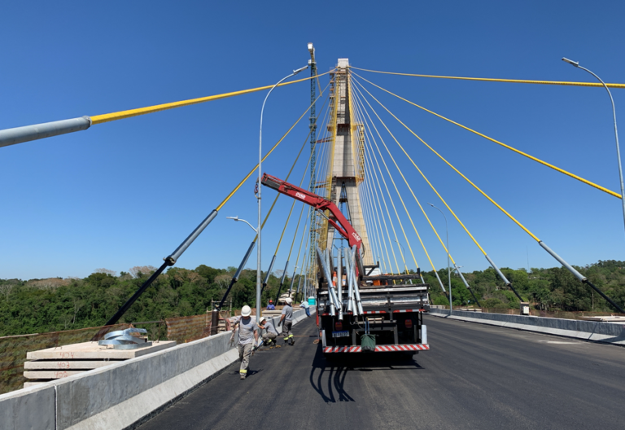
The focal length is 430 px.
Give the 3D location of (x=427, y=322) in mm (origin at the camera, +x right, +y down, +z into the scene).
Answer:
(8105, 7532, 30453)

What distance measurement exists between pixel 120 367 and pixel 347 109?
84.5 feet

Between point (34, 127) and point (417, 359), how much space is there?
35.8 feet

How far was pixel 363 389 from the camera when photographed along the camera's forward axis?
8445 millimetres

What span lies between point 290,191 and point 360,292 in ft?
30.4

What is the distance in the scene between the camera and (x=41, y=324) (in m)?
67.2

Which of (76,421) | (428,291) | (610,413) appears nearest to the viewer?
(76,421)

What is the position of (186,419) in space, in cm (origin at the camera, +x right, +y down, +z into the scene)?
(-188, 307, 648)

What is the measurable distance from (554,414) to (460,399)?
4.74 feet

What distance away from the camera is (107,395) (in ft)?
18.9

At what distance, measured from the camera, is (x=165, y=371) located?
7.77 meters

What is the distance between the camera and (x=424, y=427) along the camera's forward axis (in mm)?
5844

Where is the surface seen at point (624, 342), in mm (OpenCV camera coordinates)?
(10898, 4447, 15109)

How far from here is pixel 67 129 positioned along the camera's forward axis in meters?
4.84

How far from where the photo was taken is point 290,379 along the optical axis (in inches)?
380

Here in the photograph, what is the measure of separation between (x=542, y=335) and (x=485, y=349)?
718 centimetres

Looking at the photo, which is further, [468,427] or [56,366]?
[56,366]

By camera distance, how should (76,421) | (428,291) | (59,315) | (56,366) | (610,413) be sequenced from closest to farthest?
(76,421), (610,413), (56,366), (428,291), (59,315)

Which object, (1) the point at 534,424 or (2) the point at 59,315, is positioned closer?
(1) the point at 534,424

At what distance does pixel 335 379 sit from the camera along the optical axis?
31.5 feet

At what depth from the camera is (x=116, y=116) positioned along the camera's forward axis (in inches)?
262

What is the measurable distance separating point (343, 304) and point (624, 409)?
5481 mm

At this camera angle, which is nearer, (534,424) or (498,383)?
(534,424)
